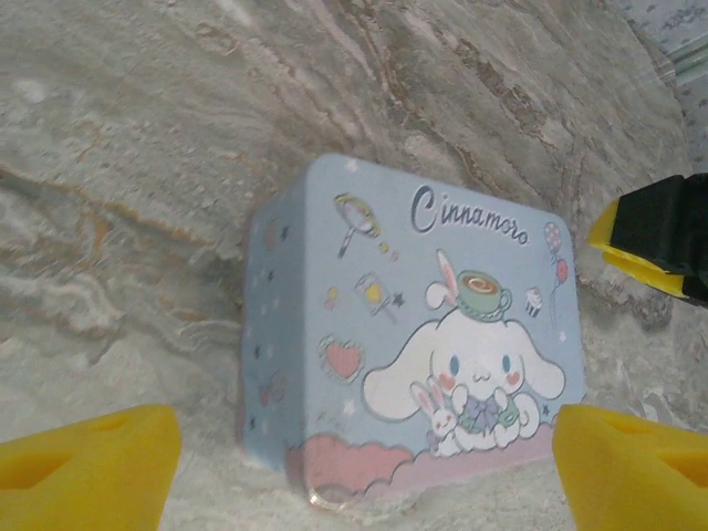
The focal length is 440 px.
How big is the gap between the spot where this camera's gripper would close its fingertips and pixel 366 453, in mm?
69

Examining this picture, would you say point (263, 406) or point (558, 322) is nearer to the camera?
point (263, 406)

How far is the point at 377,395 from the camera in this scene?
6.35 inches

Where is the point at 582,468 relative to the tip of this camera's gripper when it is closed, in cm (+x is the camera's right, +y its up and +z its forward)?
(4.2, -0.4, -1.1)

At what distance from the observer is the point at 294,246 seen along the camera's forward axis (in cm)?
16.3

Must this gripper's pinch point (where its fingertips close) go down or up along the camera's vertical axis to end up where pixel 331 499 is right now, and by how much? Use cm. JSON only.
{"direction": "down", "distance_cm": 4.4}

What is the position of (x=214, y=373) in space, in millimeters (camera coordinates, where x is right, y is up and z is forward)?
(-64, -50, 201)

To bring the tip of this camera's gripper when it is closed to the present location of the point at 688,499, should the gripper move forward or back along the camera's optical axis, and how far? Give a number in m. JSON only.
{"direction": "back", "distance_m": 0.036}

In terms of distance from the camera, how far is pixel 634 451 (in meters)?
0.068

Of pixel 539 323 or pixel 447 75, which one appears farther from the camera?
pixel 447 75

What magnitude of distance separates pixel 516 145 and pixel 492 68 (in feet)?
0.230

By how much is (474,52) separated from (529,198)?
13.1cm

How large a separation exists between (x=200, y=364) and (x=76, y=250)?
0.233 feet

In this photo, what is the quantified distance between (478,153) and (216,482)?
28.8 cm

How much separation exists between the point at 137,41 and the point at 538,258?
228mm

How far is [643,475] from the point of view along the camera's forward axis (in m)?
0.065

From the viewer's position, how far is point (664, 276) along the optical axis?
284 mm

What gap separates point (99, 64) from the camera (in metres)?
0.193

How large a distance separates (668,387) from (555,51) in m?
0.375

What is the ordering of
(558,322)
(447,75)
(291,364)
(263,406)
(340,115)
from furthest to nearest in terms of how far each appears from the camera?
(447,75) → (340,115) → (558,322) → (263,406) → (291,364)

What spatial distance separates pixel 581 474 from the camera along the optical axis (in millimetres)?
82

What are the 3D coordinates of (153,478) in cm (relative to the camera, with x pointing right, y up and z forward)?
(-3.9, -4.2, 8.4)

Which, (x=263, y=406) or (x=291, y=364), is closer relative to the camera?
(x=291, y=364)

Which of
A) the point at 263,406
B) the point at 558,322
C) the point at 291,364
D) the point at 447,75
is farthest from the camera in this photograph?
the point at 447,75

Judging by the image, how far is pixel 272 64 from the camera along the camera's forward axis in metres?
0.246

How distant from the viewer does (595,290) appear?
1.336 ft

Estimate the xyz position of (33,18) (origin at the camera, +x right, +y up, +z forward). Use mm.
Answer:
(-134, 104, 181)
